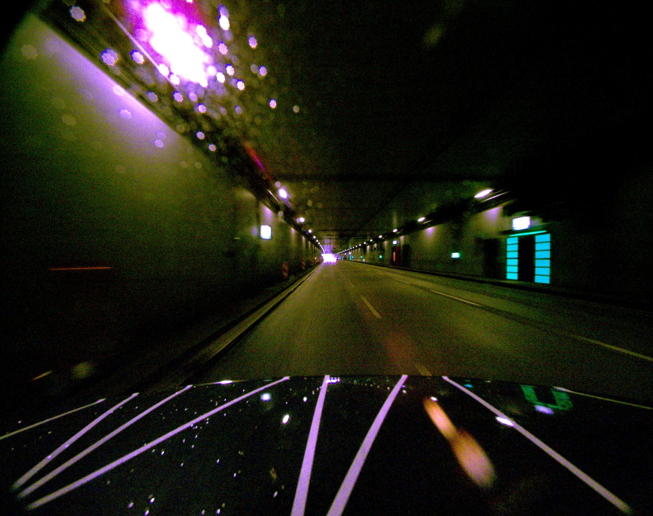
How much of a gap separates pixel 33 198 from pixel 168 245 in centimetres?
217

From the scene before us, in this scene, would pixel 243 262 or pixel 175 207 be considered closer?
pixel 175 207

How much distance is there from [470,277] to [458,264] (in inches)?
135

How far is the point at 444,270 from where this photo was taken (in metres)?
18.6

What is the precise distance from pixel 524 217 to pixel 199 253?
1326 centimetres

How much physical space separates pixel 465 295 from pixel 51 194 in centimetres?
1062

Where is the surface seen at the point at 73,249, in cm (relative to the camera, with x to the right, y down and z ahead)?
(-327, -14, 295)

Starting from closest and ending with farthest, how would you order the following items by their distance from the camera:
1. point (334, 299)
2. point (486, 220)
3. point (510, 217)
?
point (334, 299)
point (510, 217)
point (486, 220)

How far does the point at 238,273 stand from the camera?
828 cm

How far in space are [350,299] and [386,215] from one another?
510 inches

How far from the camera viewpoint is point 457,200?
48.7 ft

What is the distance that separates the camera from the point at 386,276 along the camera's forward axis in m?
17.7

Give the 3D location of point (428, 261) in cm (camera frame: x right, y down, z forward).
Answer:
(948, 6, 2165)

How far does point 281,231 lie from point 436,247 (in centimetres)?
1327

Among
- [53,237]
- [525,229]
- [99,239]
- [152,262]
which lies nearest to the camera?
[53,237]

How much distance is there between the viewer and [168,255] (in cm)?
467

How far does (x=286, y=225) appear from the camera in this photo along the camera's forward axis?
1714 centimetres

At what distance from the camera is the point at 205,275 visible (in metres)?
6.02

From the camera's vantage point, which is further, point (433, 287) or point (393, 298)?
point (433, 287)

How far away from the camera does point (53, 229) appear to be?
2743mm

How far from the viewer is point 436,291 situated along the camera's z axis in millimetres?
10065

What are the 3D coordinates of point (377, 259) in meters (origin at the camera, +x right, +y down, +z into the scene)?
(9.84, -0.20, 45.07)

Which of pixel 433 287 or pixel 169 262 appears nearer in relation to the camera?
pixel 169 262
